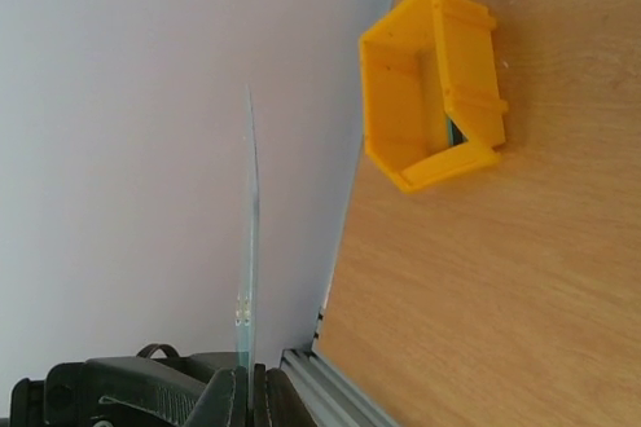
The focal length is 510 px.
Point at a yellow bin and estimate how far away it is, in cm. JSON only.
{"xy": [460, 108], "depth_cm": 43.8}
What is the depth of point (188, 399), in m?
0.136
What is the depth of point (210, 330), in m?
0.742
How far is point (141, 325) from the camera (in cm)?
69.9
